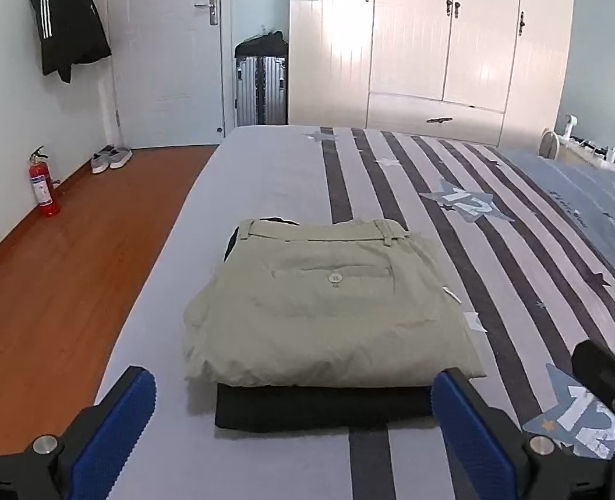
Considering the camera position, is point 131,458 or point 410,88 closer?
point 131,458

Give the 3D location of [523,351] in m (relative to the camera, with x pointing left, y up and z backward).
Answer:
(-0.293, -0.133, -0.407)

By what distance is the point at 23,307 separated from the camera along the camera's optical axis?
987 millimetres

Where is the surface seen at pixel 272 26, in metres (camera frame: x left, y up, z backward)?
(0.191, 1.293, -1.780)

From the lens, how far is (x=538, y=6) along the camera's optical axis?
1.246 metres

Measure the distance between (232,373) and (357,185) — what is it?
1.863ft

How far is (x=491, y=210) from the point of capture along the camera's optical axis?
72.6cm

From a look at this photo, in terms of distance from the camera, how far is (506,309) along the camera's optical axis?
475mm

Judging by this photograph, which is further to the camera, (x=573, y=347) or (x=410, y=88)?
(x=410, y=88)

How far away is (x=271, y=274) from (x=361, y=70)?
4.780ft

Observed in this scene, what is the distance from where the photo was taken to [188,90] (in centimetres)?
198.8

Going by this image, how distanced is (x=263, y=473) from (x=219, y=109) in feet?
7.053

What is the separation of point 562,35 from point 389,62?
1058 mm

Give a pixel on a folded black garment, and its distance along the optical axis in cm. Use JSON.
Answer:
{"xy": [321, 409], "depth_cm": 31.3}

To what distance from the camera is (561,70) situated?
142.6 centimetres

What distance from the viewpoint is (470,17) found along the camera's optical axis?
1.336 metres

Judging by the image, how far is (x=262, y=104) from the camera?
1.692 meters

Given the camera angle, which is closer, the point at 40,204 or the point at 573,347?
the point at 573,347
